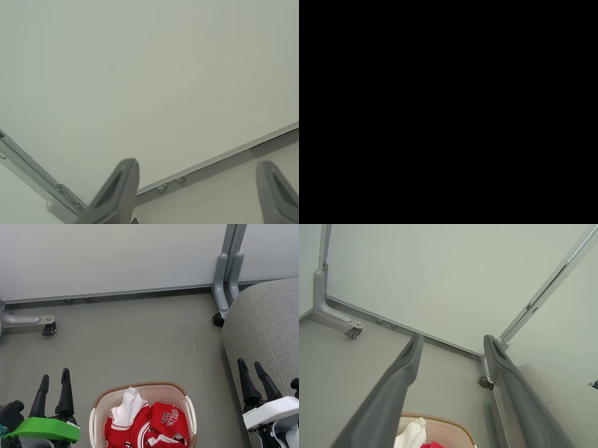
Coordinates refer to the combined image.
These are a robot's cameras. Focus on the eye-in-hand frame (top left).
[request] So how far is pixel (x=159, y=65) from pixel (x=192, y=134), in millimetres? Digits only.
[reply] 229
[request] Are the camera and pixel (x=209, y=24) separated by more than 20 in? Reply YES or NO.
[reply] YES.
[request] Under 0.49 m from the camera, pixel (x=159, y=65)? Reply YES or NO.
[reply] NO.
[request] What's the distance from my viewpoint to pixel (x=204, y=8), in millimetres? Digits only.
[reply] 707
